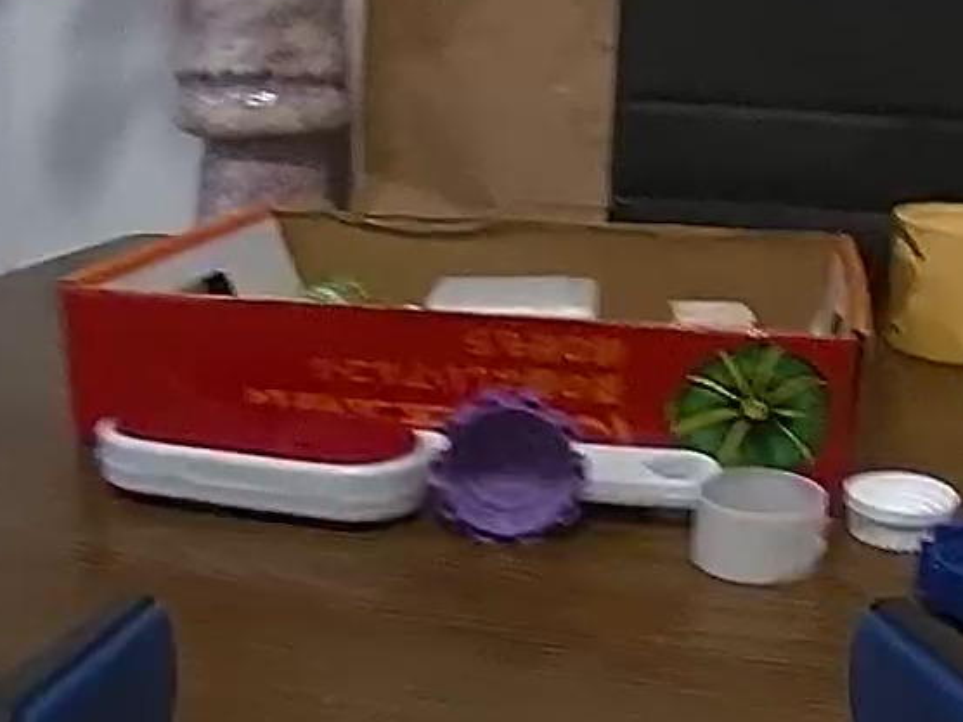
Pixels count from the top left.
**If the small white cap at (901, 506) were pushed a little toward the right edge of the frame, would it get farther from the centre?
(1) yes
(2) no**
1

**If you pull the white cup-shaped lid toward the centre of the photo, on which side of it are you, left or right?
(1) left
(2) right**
1

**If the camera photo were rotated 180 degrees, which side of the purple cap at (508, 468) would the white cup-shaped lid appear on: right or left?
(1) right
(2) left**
2

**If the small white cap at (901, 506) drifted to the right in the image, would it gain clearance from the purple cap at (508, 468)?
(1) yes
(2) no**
1

